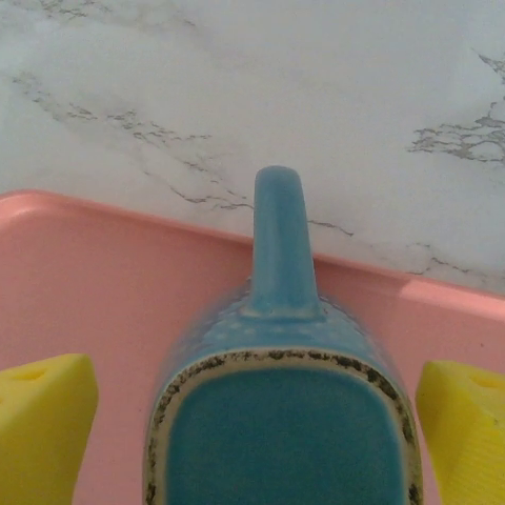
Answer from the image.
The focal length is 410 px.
- In the frame, which way do you look from the pink tray at pixel <49, 274> to find the light blue mug at pixel <283, 407>: down or up?
- Down
- Locate the pink tray at pixel <49, 274> first; is the light blue mug at pixel <283, 407> on its left or right side in the image?
- Right
- Look at the light blue mug at pixel <283, 407>. Is the pink tray at pixel <49, 274> closer to the camera than that, or farther?
- Farther
